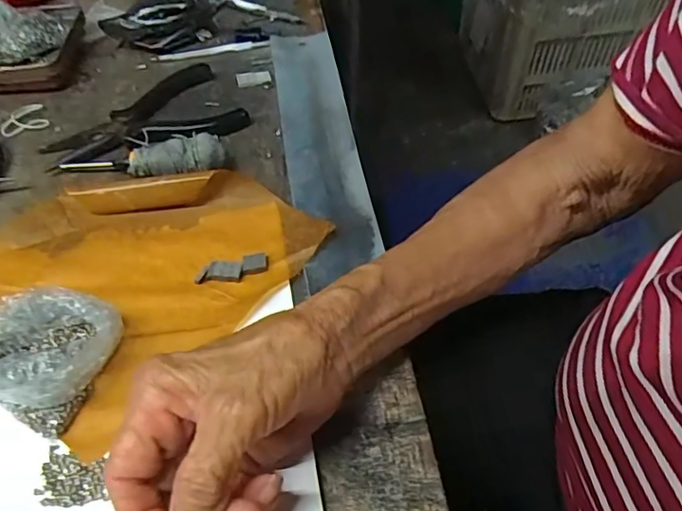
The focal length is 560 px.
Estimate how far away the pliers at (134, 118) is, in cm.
43.9
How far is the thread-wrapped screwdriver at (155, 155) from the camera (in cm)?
39.6
